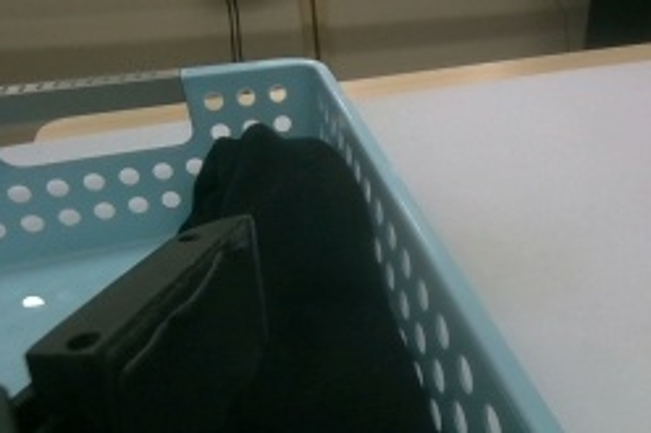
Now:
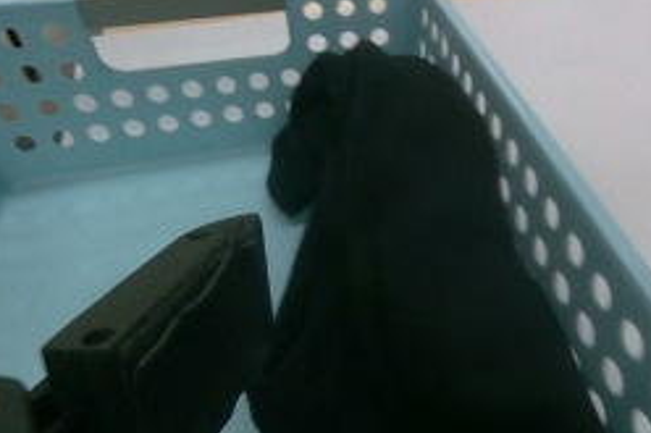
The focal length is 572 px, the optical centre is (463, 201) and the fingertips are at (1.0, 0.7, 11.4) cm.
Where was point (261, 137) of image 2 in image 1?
[167, 227]
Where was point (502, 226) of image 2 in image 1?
[378, 287]
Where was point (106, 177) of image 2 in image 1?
out of view
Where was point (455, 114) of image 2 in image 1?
[334, 184]
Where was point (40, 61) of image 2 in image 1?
out of view
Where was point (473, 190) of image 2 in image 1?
[342, 252]
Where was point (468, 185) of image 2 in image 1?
[338, 247]
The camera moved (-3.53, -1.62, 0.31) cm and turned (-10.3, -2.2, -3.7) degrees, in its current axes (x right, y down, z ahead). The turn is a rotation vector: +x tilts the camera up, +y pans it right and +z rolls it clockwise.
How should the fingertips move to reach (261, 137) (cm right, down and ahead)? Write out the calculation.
Same point in image 1: (167, 227)
Lens distortion: small
With the camera's turn undone = (167, 227) rotated by (10.3, 2.2, 3.7) degrees = (194, 106)
Parallax in x = 194 - 261 = -67 px
Pixels from centre = 194 - 463 = -269 px
Depth = (focal length * move right - pixels from centre * move ahead) / parallax = (572 * (-3.53) - (-269) * 0.31) / (-67) = (-2019.16 - (-83.39)) / (-67) = -1935.77 / (-67) = 28.9 cm
Right of the camera = (x - centre x) * depth / focal length = (261 - 463) * 28.9 / 572 = -10.2 cm
Down from the camera = (y - centre y) * depth / focal length = (137 - 201) * 28.9 / 572 = -3.2 cm
From the fingertips = (right, down, depth) - fingertips = (-10.2, -3.2, 28.9) - (1.0, 0.7, 11.4) = (-11.2, -3.9, 17.5) cm
Between the fingers? no
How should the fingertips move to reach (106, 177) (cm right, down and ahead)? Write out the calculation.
Same point in image 1: out of view, so can't triangulate
Depth by eye: about 26.7 cm
Right of the camera: about -16.9 cm
Down from the camera: about -1.2 cm
From the fingertips = (right, down, depth) - fingertips = (-16.9, -1.2, 26.7) - (1.0, 0.7, 11.4) = (-17.9, -1.9, 15.3) cm
Between the fingers? no
